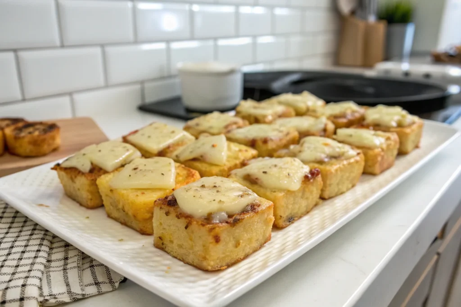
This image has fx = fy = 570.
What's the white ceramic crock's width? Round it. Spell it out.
Ten centimetres.
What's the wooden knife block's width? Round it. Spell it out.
Fourteen centimetres.
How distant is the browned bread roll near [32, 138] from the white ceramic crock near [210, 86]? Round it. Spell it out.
Thirty centimetres.
